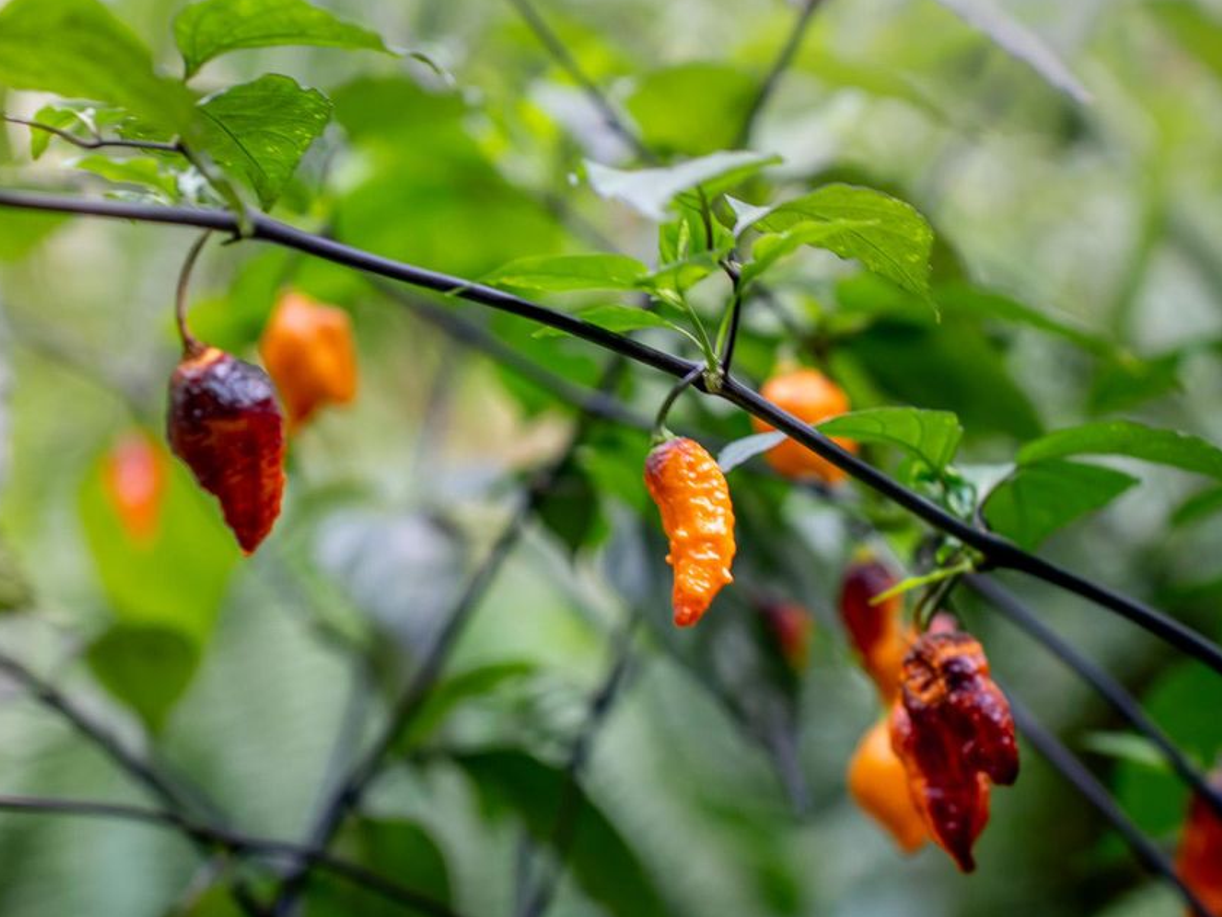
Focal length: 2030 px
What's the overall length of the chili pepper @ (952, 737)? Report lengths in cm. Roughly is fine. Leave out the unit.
5

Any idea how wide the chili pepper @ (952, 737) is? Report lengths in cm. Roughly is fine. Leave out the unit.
3

